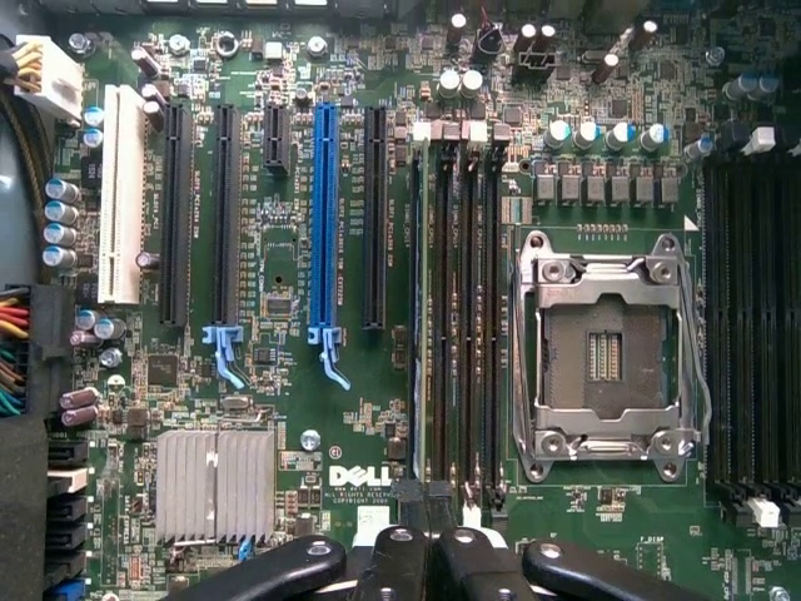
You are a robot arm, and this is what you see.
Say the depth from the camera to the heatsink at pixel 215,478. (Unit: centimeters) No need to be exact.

approximately 19 centimetres

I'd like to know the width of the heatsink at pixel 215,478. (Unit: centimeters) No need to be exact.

approximately 5 centimetres

